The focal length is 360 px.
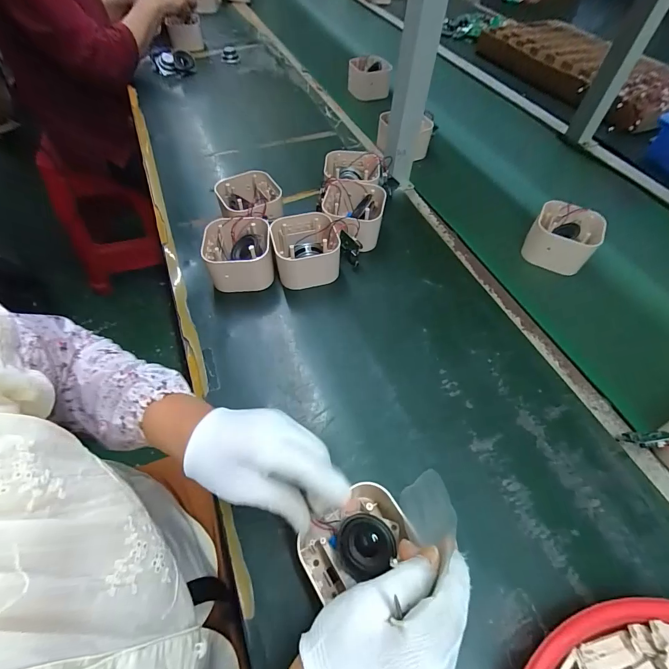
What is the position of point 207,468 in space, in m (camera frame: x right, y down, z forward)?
(-0.099, 0.104, 0.277)

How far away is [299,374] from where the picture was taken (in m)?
0.437

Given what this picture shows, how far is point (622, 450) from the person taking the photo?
38.1 centimetres

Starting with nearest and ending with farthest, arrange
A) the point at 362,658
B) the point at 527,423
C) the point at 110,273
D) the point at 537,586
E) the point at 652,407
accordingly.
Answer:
the point at 362,658
the point at 537,586
the point at 527,423
the point at 652,407
the point at 110,273

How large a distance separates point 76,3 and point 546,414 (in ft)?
3.680

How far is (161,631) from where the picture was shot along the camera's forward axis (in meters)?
0.227

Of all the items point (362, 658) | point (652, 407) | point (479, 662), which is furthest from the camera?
point (652, 407)

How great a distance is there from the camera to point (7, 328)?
10.44 inches

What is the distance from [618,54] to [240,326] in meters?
0.822

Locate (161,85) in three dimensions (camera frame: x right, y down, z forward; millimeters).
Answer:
(-437, -629, 913)

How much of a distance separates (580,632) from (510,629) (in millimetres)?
51

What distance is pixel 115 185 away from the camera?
1053 mm

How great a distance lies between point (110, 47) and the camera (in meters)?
0.797

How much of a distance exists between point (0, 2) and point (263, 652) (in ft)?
4.094

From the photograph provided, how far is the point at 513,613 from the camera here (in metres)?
0.306

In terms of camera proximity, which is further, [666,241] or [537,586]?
[666,241]

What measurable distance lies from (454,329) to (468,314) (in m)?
0.033

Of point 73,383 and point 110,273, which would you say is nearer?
point 73,383

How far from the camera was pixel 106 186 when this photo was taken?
1064mm

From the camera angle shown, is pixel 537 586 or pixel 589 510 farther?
pixel 589 510

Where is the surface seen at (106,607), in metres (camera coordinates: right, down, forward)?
(-0.131, 0.157, 0.204)

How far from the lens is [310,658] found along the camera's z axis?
22.6 cm

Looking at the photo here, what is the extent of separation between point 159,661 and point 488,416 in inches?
13.97
